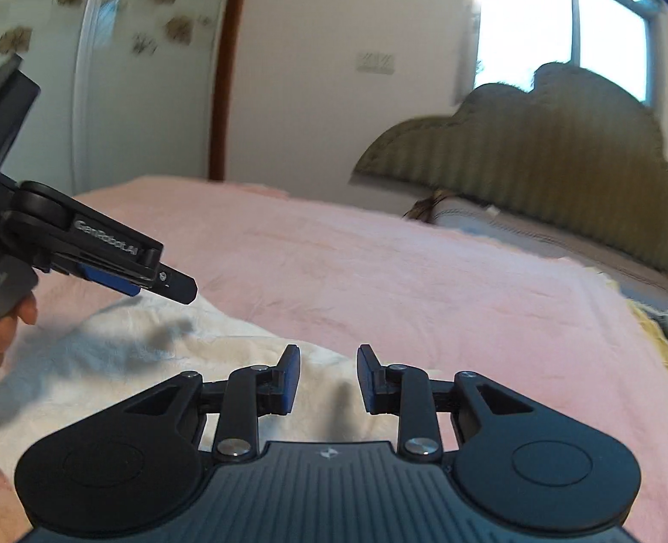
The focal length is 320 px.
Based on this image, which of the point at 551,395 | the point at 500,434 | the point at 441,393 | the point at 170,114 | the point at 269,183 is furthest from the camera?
the point at 269,183

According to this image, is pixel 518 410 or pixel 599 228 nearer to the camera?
pixel 518 410

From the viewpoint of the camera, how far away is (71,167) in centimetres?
76.8

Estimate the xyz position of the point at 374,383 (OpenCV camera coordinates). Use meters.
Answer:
(0.013, 0.035, 0.096)

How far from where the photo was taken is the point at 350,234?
22.25 inches

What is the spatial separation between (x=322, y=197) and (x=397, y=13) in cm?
95.6

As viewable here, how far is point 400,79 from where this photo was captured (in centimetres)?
116.9

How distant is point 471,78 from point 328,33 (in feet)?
2.182

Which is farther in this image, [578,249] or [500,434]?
[578,249]

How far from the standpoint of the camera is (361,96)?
49.06 inches

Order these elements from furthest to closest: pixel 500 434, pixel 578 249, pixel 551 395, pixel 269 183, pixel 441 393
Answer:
pixel 269 183, pixel 578 249, pixel 551 395, pixel 441 393, pixel 500 434

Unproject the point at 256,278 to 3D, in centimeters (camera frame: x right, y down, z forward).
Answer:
(-9.8, 0.8, 40.3)

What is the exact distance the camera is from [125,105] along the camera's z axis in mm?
919

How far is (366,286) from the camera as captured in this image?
0.415 m

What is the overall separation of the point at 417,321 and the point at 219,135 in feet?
5.007

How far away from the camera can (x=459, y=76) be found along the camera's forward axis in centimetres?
109.2

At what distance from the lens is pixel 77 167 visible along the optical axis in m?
0.801

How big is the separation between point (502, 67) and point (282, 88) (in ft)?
3.317

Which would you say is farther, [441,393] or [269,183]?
[269,183]

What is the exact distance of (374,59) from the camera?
1.165 meters

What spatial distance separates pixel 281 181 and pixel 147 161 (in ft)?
2.146

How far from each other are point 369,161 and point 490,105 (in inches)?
22.66

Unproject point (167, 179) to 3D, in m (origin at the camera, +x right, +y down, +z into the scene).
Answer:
(-0.435, -0.243, 0.739)
